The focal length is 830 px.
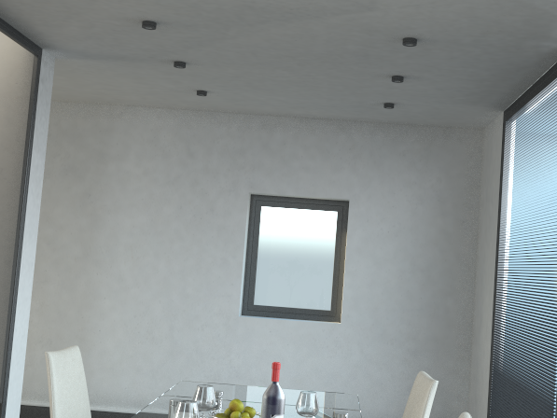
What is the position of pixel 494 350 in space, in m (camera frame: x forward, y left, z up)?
(6.06, -1.60, -1.04)

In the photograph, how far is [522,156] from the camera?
5.68 m

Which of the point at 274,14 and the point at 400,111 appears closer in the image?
the point at 274,14

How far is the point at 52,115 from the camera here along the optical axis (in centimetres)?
756

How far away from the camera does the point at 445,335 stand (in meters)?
7.18

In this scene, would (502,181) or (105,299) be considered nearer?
(502,181)

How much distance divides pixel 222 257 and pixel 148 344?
996 millimetres

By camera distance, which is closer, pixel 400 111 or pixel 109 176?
pixel 400 111

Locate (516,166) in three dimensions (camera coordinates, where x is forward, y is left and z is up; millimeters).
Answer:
(5844, -1702, 304)

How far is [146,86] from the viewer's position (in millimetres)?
6544

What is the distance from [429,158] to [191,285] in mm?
2390

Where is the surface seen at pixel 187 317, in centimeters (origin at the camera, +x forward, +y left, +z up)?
(735, 79, -96)

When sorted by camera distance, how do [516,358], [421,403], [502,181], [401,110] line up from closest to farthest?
[421,403], [516,358], [502,181], [401,110]

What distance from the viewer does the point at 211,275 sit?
7.36m

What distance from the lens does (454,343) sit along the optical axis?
7.17 metres

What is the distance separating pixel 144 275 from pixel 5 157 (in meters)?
2.50

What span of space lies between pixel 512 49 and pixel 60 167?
173 inches

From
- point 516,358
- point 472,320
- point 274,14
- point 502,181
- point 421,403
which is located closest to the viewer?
point 421,403

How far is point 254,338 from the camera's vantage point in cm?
730

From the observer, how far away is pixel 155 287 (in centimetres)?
739

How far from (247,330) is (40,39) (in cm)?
317

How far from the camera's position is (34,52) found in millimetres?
5457

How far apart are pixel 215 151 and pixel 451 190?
212cm
